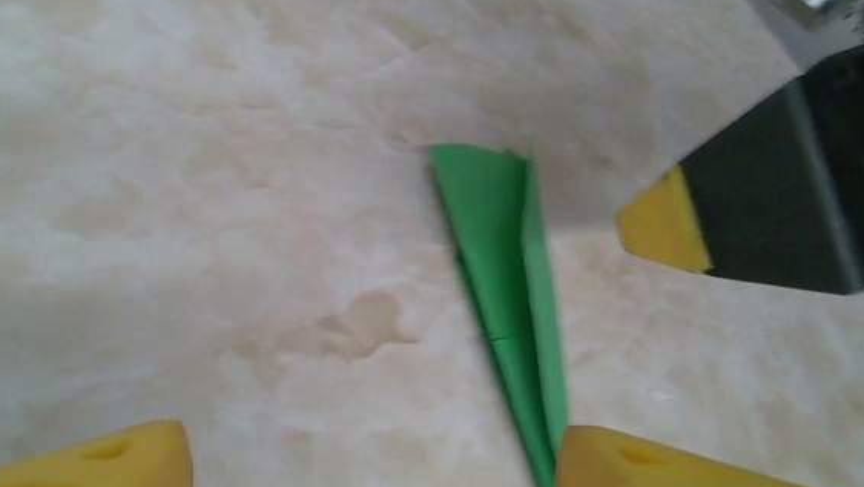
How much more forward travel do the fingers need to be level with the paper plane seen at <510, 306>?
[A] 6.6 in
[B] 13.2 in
[A]
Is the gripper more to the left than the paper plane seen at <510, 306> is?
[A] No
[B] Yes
[B]
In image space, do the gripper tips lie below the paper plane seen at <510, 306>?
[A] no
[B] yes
[B]
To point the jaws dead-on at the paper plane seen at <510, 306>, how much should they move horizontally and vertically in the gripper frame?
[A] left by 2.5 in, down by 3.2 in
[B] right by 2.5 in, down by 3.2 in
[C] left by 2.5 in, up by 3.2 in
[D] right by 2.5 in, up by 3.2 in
[B]
